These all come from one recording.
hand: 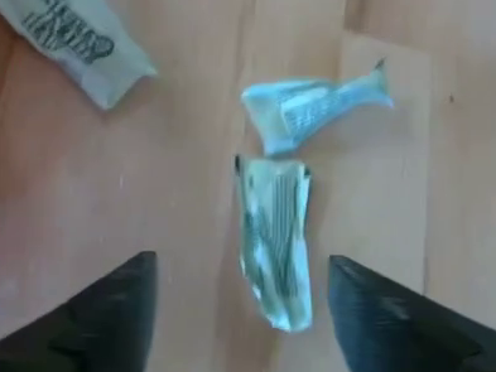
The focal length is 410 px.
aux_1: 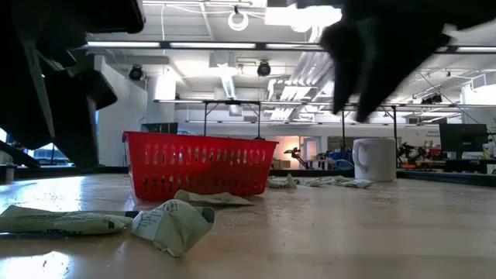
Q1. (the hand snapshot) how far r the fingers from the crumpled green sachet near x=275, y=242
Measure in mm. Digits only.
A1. 43

